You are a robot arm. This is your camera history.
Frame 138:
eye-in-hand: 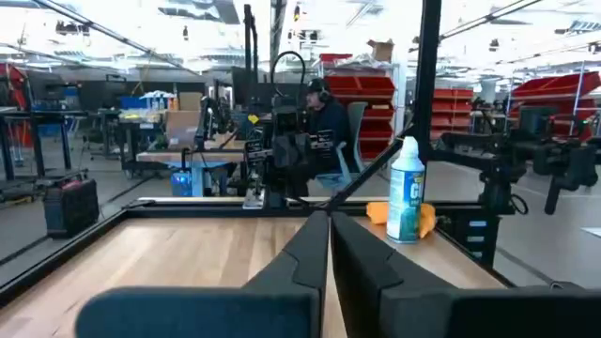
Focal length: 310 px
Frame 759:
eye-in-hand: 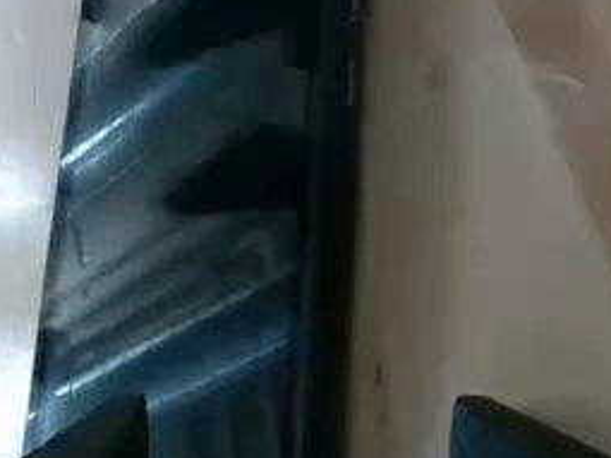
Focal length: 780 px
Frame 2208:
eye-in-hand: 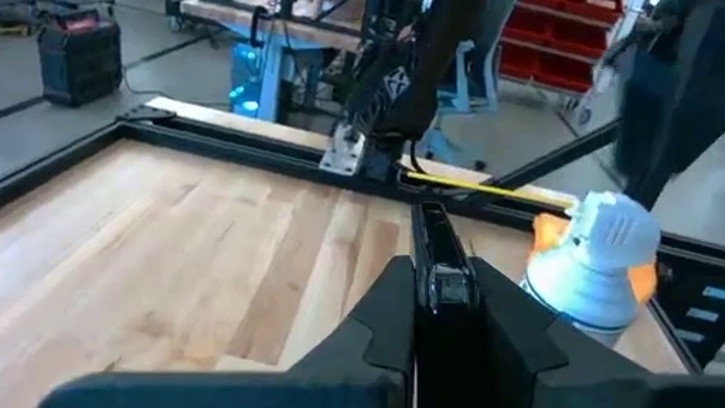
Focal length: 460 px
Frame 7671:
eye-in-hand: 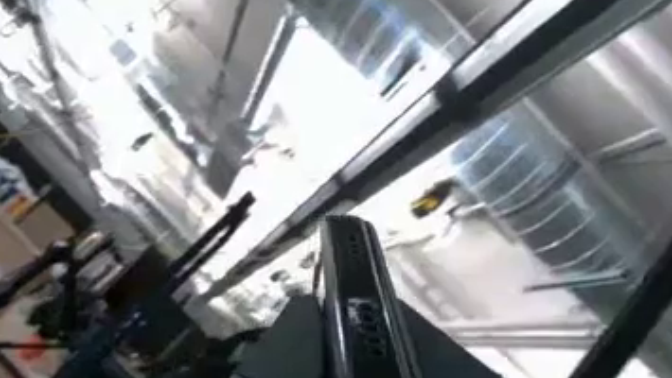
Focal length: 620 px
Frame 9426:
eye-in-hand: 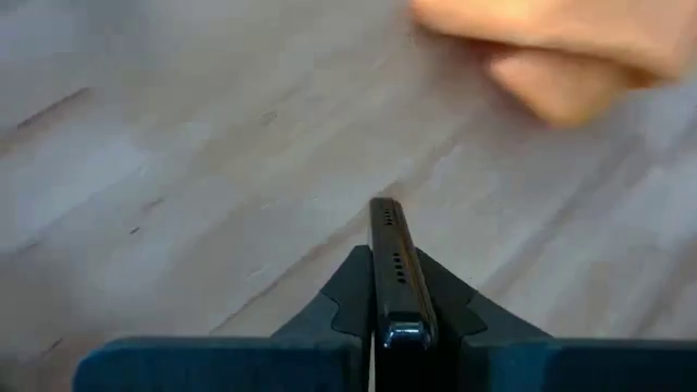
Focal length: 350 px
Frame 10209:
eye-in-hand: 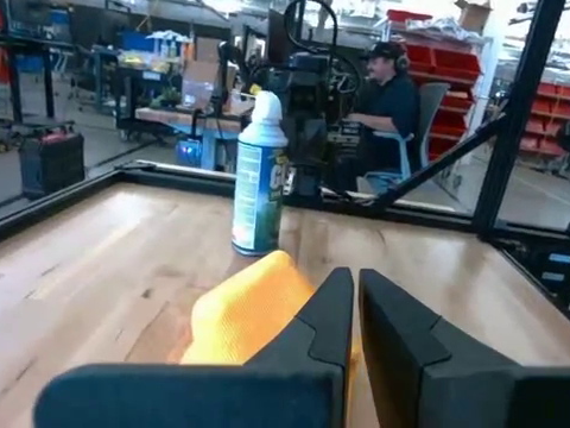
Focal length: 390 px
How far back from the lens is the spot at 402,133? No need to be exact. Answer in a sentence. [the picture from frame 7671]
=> That's 9ft.
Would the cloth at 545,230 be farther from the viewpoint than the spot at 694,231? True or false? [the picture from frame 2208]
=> False.
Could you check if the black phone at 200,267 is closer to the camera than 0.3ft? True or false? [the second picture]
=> False.
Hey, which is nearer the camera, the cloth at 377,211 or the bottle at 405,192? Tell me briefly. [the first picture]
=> the bottle
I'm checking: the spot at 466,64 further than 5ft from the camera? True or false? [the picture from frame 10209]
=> True.
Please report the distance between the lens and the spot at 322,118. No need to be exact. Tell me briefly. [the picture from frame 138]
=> Roughly 9ft.
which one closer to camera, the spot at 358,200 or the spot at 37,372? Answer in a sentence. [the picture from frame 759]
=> Pretty sure it's the spot at 358,200.
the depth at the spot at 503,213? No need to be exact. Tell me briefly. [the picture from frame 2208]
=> Estimated at 2ft.
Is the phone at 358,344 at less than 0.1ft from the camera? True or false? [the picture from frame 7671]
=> False.
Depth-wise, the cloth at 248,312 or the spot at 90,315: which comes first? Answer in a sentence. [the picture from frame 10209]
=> It looks like the cloth at 248,312 is nearer.
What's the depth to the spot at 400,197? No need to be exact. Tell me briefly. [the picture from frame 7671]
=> Estimated at 13ft.
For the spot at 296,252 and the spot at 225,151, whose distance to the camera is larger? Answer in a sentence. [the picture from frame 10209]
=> The spot at 225,151 is deeper.
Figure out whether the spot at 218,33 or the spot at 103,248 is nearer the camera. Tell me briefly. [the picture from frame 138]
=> Looks like the spot at 103,248.
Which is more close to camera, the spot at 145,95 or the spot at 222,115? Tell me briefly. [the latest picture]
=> Looks like the spot at 222,115.
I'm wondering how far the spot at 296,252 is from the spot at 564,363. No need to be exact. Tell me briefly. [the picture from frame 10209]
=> Somewhere around 1ft.
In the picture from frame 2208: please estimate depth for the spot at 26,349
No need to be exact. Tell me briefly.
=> Around 1ft.
